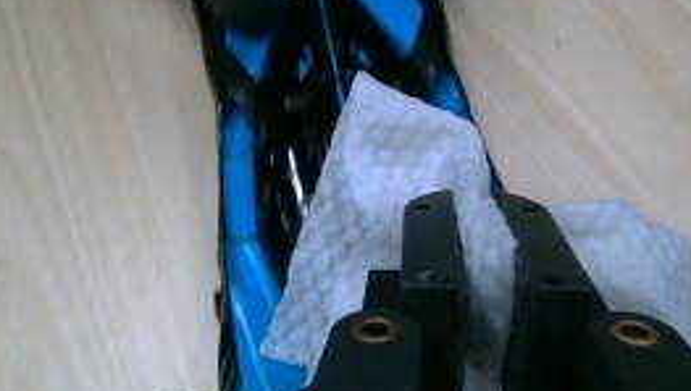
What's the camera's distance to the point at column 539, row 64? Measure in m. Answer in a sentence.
From the viewpoint of this photo, the point at column 539, row 64 is 0.177 m away.

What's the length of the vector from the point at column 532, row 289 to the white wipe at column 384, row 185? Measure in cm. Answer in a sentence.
The point at column 532, row 289 and the white wipe at column 384, row 185 sit about 3.4 cm from each other.

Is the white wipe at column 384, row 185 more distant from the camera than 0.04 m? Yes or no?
Yes

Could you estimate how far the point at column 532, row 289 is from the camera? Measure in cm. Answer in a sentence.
The point at column 532, row 289 is at a depth of 6.9 cm.

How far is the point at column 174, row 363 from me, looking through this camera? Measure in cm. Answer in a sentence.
The point at column 174, row 363 has a depth from the camera of 13.6 cm.

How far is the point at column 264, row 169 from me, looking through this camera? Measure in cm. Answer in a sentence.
From where the picture was taken, the point at column 264, row 169 is about 13.5 cm away.

